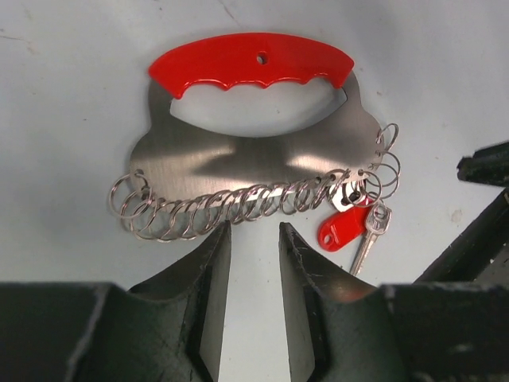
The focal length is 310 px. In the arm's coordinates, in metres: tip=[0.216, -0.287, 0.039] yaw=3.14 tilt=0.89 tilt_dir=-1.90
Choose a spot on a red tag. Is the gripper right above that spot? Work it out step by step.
Red tag: pixel (342, 227)
Spot straight below the gripper: (235, 222)
Gap right in the picture ≈ 0.072 m
Gap up in the picture ≈ -0.008 m
Picture right, in the arm's axes = (cos(yaw), sin(yaw)) = (cos(3.14), sin(3.14)) = (-1.000, 0.002)
Picture up, in the arm's axes = (-sin(yaw), cos(yaw)) = (-0.002, -1.000)
Move = gap right · picture right + gap up · picture up = 0.072 · (-1.000, 0.002) + (-0.008) · (-0.002, -1.000) = (-0.072, 0.008) m
Target = tip + move = (0.216, -0.287) + (-0.072, 0.008) = (0.144, -0.279) m
Length of the move = √((-0.072)² + 0.008²) = 0.072 m
Lined up (within 0.02 m)? 0.072 ≥ 0.02, so no
